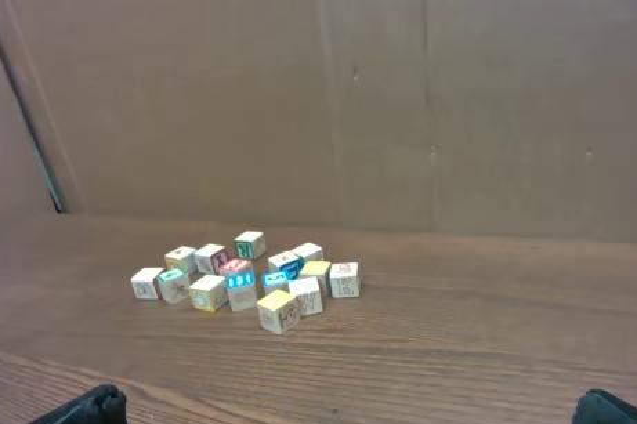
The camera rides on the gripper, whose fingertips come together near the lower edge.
Q: Distance the end effector must still advance to draw level with the small cube at (x=277, y=305)? Roughly is fine.
A: Roughly 31 cm
Q: What's the camera's distance to the yellow-faced cube at (x=209, y=289)? Roughly is fine.
A: Roughly 50 cm
Q: The small cube at (x=277, y=305): left or right of the hand?
A: Left
Q: Give the lateral move that would center the gripper on the yellow-faced cube at (x=209, y=289). Roughly is fine.
A: 17 cm to the left
